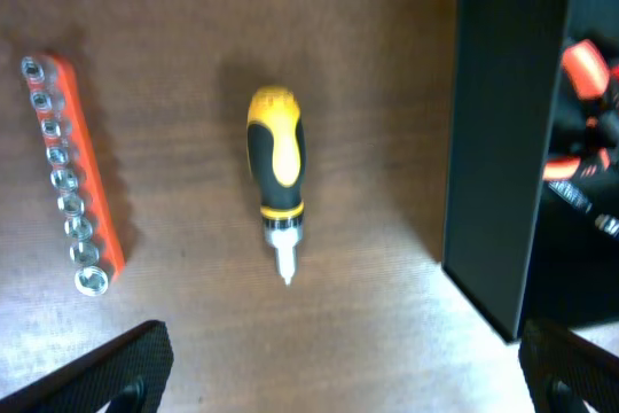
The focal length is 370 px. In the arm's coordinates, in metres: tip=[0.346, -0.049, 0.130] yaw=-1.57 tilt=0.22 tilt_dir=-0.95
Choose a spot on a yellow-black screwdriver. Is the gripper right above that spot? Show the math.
Yellow-black screwdriver: at (276, 150)
Spot straight below the gripper: (305, 188)
Error right in the picture ≈ -0.015 m
Error up in the picture ≈ 0.029 m
Picture right, in the arm's axes = (cos(yaw), sin(yaw)) = (cos(-1.57), sin(-1.57)) = (0.001, -1.000)
Picture up, in the arm's axes = (-sin(yaw), cos(yaw)) = (1.000, 0.001)
Move = error right × picture right + error up × picture up = -0.015 × (0.001, -1.000) + 0.029 × (1.000, 0.001) = (0.029, 0.015) m
Goal = tip + move = (0.346, -0.049) + (0.029, 0.015) = (0.375, -0.034) m
Length of the move = √(0.029² + 0.015²) = 0.033 m
Lined up (within 0.02 m)? 0.033 ≥ 0.02, so no
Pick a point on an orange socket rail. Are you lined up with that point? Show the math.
Orange socket rail: at (47, 70)
Spot straight below the gripper: (305, 188)
Error right in the picture ≈ -0.117 m
Error up in the picture ≈ 0.066 m
Picture right, in the arm's axes = (cos(yaw), sin(yaw)) = (cos(-1.57), sin(-1.57)) = (0.001, -1.000)
Picture up, in the arm's axes = (-sin(yaw), cos(yaw)) = (1.000, 0.001)
Move = error right × picture right + error up × picture up = -0.117 × (0.001, -1.000) + 0.066 × (1.000, 0.001) = (0.066, 0.117) m
Goal = tip + move = (0.346, -0.049) + (0.066, 0.117) = (0.412, 0.068) m
Length of the move = √(0.066² + 0.117²) = 0.134 m
Lined up (within 0.02 m)? 0.134 ≥ 0.02, so no
